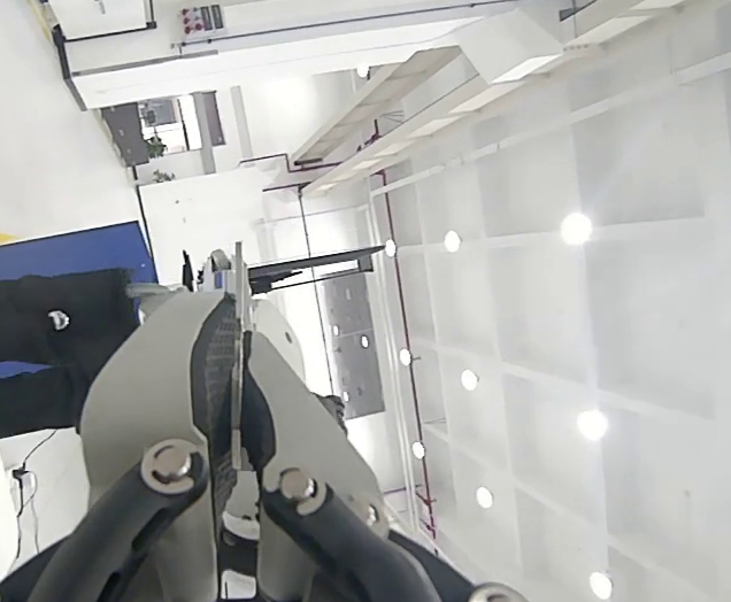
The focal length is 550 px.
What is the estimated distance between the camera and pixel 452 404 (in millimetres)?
5797

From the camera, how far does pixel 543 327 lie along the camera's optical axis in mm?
4595

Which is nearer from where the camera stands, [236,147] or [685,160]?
[685,160]

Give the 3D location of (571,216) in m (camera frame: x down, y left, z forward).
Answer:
(-0.575, -1.399, 4.208)

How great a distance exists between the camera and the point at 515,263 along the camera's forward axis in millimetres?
4795

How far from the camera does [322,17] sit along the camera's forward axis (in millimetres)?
4106

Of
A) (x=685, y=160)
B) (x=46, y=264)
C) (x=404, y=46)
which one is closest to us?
(x=46, y=264)

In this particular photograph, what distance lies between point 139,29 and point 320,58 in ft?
4.989

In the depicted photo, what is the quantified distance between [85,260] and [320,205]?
18.509ft

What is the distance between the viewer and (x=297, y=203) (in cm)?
652.8

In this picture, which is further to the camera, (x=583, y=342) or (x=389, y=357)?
(x=389, y=357)

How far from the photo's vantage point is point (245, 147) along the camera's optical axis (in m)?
6.253

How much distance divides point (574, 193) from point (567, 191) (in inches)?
2.57

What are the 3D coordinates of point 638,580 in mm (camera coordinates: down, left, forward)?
(1906, -1855, 3993)

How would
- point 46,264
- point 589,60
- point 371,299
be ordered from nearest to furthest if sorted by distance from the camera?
point 46,264, point 589,60, point 371,299

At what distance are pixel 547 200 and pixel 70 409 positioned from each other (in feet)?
14.807

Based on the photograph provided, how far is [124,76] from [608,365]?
4.255m

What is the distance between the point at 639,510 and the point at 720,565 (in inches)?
21.99

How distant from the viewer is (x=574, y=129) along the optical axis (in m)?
4.104

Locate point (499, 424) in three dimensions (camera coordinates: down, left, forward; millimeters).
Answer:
(1108, -1179, 5190)

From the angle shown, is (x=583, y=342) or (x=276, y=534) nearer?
(x=276, y=534)

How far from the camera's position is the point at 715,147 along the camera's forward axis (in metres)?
3.276

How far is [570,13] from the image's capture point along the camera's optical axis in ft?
12.537
